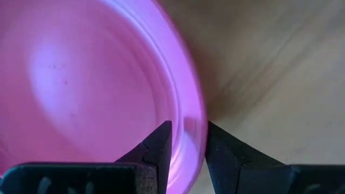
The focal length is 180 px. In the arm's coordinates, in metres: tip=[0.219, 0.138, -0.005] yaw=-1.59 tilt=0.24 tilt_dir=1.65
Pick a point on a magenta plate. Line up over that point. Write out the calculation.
Magenta plate: at (81, 81)
Where the gripper would land: (189, 129)
Gap right in the image ≈ -0.075 m
Gap up in the image ≈ 0.027 m
Image right, in the arm's axes = (cos(yaw), sin(yaw)) = (cos(-1.59), sin(-1.59)) = (-0.019, -1.000)
Image up, in the arm's axes = (-sin(yaw), cos(yaw)) = (1.000, -0.019)
Move = gap right × image right + gap up × image up = -0.075 × (-0.019, -1.000) + 0.027 × (1.000, -0.019) = (0.028, 0.074) m
New position = tip + move = (0.219, 0.138) + (0.028, 0.074) = (0.247, 0.212) m
Length of the move = √(0.028² + 0.074²) = 0.079 m
Lined up before moving (within 0.02 m)? 0.079 ≥ 0.02, so no
